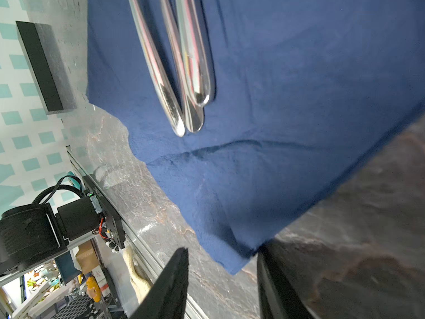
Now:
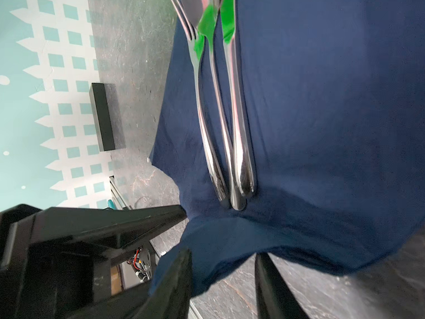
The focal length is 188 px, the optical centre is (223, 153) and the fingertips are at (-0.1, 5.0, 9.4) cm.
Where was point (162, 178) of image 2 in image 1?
[112, 124]
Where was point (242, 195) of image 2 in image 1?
[197, 106]
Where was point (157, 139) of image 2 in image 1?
[90, 63]
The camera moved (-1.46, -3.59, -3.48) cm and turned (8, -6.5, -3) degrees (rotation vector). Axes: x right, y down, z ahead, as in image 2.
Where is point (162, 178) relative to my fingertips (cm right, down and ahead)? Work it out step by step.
In image 1: (112, 124)
Lens distortion: small, but non-square pixels can throw off triangulation
Depth: about 25.6 cm
Right of the camera: about -8.2 cm
Down from the camera: about 3.1 cm
Offset = (right, down, depth) - fingertips = (-8.2, 3.1, 25.6) - (-0.1, 5.0, 9.4) = (-8.1, -1.9, 16.2) cm
Between the fingers? no
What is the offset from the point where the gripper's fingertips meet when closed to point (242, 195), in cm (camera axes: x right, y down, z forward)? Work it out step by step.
In image 1: (197, 106)
Lens distortion: small
With the camera's turn undone = (197, 106) rotated by (-8, 6.5, 3) degrees = (221, 133)
Shift in y = 133 - 195 = -62 px
Pixels from centre = 133 - 153 = -20 px
Depth = (focal length * move down - pixels from centre * move ahead) / shift = (188 * (-3.59) - (-20) * (-3.48)) / (-62) = (-674.92 - 69.6) / (-62) = -744.52 / (-62) = 12.0 cm
Right of the camera: about 1.2 cm
Down from the camera: about 2.5 cm
Offset = (right, down, depth) - fingertips = (1.2, 2.5, 12.0) - (-0.1, 5.0, 9.4) = (1.3, -2.5, 2.6) cm
Between the fingers? no
